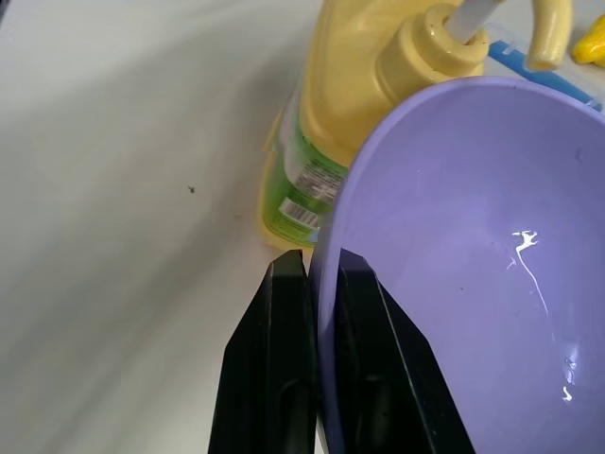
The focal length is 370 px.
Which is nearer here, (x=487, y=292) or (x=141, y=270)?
(x=487, y=292)

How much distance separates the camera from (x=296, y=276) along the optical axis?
0.07 meters

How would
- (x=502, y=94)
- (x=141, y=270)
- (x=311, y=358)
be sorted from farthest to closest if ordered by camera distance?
(x=141, y=270), (x=502, y=94), (x=311, y=358)

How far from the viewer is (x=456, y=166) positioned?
12.7 centimetres

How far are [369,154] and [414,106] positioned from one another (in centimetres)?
2.0

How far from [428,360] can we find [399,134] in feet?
0.19

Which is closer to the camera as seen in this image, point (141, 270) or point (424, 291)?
point (424, 291)

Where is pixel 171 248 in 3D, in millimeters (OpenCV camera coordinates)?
(-86, 15, 256)

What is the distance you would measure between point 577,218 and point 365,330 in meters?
0.12

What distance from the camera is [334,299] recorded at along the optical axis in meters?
0.07

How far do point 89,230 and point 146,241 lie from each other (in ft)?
0.12

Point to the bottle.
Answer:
(340, 124)

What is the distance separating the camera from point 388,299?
0.07 meters

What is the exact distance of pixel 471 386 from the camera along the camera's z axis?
12.7 cm

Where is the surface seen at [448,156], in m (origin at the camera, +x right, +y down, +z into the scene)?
(0.050, -0.023, 0.122)

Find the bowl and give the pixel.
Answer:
(454, 285)

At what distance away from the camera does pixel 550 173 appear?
0.437 feet

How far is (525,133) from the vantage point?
122 millimetres

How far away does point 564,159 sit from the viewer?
0.13 m
